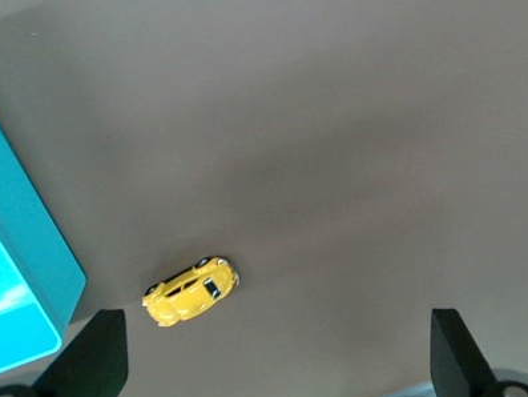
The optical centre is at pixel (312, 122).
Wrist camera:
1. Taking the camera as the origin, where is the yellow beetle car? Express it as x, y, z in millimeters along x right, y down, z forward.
(-143, 188, 554)
